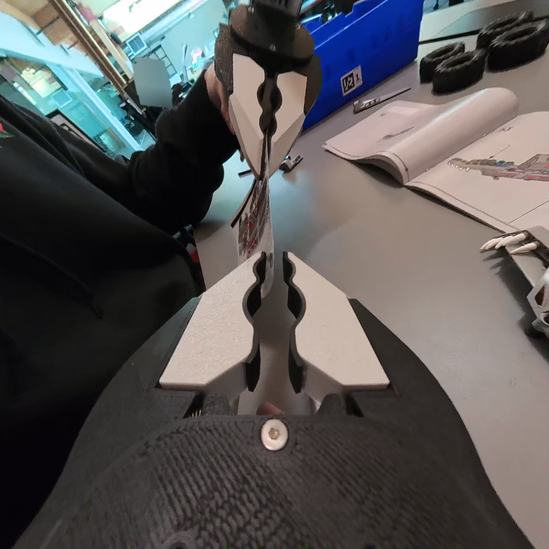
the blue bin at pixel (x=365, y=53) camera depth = 15.6 in
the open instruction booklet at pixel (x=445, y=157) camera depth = 9.2 in
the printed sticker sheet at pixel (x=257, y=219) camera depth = 6.7 in
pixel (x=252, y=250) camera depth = 6.8 in
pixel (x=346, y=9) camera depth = 100.0 in
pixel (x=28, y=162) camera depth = 7.8 in
